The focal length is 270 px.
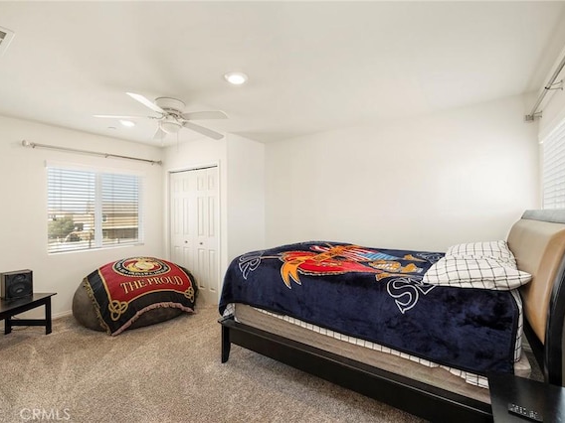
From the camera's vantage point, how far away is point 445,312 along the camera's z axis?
1440 mm

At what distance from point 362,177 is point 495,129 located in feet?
4.77

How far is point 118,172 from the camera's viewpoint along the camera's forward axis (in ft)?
14.1

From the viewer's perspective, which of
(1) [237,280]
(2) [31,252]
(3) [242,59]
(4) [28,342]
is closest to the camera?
(3) [242,59]

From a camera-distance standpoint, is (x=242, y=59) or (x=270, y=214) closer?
(x=242, y=59)

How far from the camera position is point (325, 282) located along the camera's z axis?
1905 mm

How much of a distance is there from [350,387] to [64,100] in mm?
3618

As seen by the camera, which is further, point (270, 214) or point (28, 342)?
point (270, 214)

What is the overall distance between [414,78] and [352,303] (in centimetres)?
195

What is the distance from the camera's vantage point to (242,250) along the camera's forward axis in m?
4.12

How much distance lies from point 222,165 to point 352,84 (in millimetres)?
2184

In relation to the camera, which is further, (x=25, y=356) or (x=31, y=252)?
(x=31, y=252)

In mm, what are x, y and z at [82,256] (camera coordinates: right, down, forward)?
(-2797, 634, 3902)

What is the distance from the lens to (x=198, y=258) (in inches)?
172

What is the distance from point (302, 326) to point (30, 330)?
10.7 feet

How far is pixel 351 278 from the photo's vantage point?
5.98ft

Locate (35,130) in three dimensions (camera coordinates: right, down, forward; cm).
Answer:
(-307, -101, 349)

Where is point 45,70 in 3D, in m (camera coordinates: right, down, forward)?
(-1.88, -1.12, 2.22)

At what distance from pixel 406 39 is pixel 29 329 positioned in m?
4.68

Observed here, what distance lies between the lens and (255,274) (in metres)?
2.30

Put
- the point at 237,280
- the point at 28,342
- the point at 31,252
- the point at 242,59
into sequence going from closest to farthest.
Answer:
1. the point at 242,59
2. the point at 237,280
3. the point at 28,342
4. the point at 31,252

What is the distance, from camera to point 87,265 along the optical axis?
3.95 meters

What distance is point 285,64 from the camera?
2092 mm
